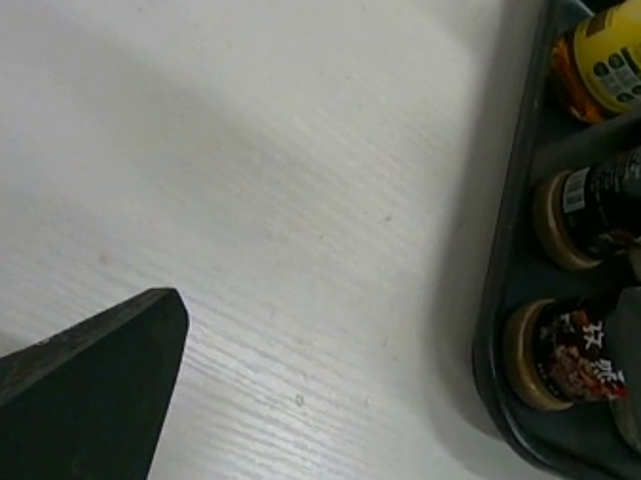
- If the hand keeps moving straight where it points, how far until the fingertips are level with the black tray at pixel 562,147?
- Around 0.149 m to go.
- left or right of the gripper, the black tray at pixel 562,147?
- Should be right.
